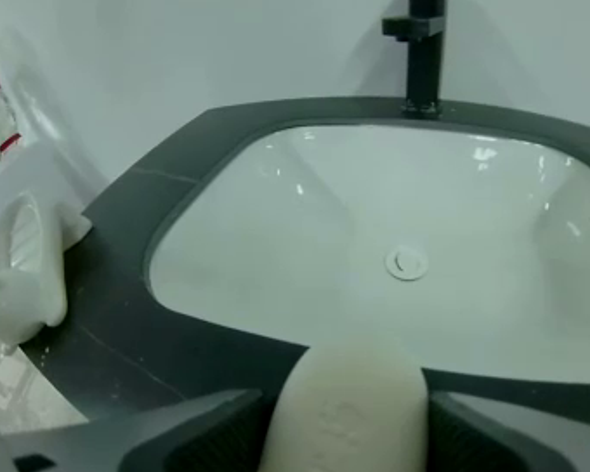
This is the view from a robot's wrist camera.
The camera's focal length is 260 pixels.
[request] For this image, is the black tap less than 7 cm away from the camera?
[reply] No.
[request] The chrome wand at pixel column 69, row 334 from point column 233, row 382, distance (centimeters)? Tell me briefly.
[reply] I don't see any chrome wand in this image.
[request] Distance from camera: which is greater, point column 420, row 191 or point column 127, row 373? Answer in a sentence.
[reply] Between point column 420, row 191 and point column 127, row 373, the one lying at greater depth is point column 420, row 191.
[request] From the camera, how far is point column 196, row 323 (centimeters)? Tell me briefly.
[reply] The depth of point column 196, row 323 is 14.7 cm.
